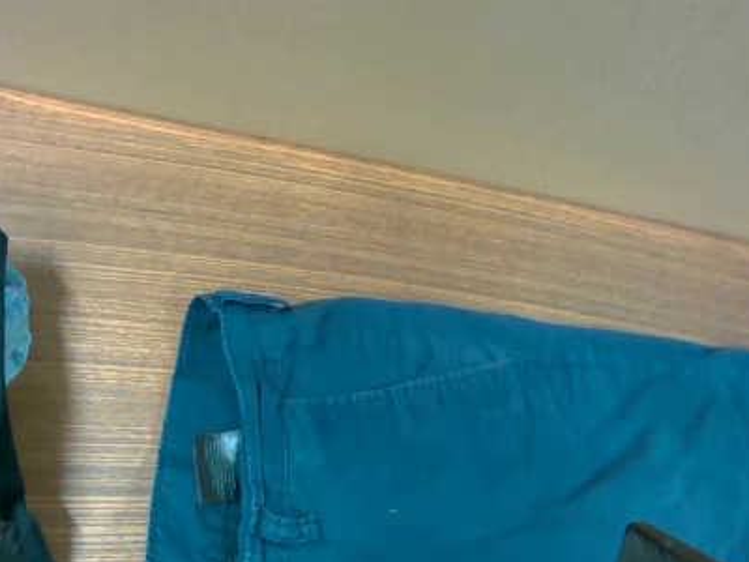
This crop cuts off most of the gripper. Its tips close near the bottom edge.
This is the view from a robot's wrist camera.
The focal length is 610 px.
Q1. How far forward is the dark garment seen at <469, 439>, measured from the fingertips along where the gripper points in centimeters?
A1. 21.4 cm

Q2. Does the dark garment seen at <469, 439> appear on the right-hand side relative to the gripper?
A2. yes

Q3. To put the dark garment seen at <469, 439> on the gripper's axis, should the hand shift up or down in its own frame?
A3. down

